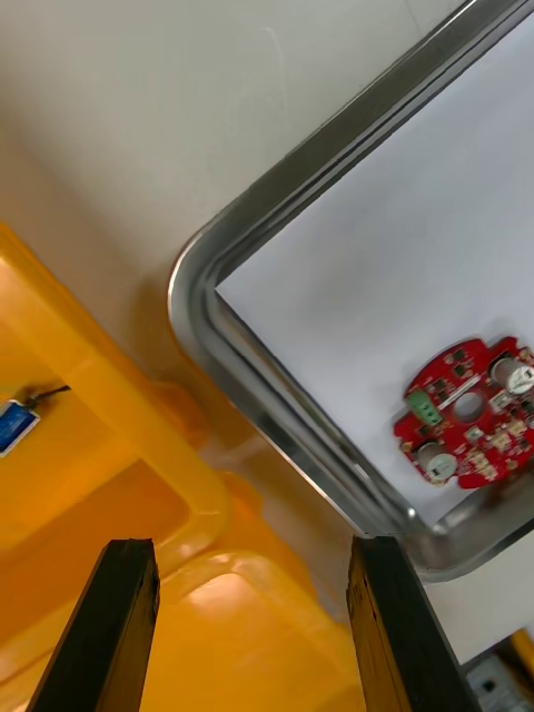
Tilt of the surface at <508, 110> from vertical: 88 deg
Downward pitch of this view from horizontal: 66 deg
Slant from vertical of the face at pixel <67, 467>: 90 deg
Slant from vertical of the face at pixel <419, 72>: 86 deg
